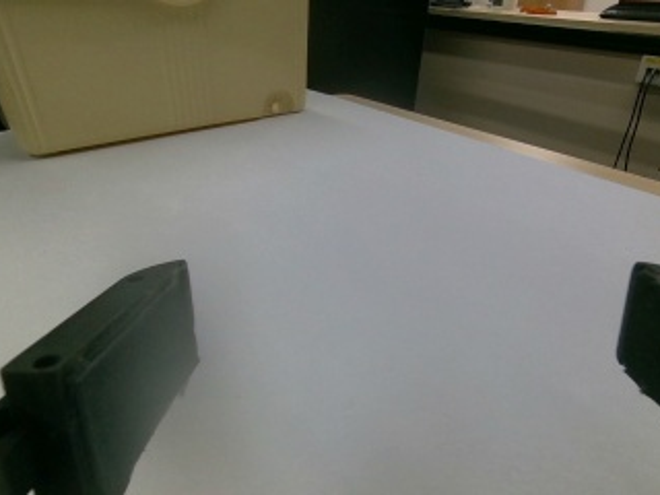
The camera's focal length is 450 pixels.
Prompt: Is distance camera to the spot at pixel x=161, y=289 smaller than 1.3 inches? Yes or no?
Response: no

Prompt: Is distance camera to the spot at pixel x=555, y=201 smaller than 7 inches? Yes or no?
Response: no

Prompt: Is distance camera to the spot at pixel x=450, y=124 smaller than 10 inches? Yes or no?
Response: no

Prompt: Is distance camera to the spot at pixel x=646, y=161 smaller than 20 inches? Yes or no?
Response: no

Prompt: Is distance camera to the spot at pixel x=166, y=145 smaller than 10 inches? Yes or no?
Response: no

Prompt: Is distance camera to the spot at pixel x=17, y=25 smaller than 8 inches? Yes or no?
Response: no

